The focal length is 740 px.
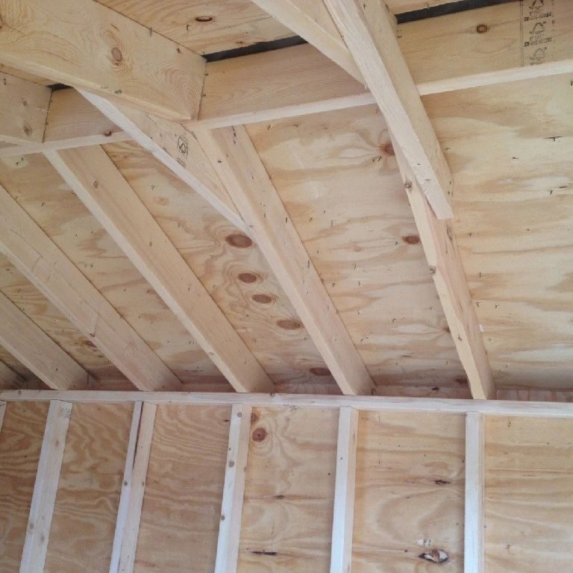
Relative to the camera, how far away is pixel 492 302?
2355 mm

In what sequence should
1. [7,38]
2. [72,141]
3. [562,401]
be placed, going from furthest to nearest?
[562,401]
[72,141]
[7,38]

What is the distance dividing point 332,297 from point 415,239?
43 centimetres

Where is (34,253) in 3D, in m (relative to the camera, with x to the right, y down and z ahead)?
(-0.91, -0.12, 2.67)

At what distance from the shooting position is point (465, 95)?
1813 mm

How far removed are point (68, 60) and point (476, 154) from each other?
103cm

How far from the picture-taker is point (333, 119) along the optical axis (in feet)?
6.59

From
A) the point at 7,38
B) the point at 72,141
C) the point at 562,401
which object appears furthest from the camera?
the point at 562,401

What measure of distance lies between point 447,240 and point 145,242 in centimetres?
101

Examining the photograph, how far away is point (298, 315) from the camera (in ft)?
8.71

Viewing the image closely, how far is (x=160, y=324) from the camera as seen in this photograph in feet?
9.83

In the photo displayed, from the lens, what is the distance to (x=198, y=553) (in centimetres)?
287

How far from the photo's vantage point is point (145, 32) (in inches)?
70.6

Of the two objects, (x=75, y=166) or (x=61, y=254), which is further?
(x=61, y=254)

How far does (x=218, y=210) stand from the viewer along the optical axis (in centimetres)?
214

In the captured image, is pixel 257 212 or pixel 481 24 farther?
pixel 257 212

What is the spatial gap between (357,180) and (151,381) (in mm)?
1439

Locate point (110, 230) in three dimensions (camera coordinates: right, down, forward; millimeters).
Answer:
(-569, -180, 2395)

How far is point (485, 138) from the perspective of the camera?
189 centimetres

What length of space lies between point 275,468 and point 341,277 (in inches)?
33.9

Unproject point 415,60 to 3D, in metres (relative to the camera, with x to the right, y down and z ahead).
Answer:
(0.28, -0.49, 1.61)

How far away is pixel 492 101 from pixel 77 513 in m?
2.44

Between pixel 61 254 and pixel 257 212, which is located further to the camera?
pixel 61 254
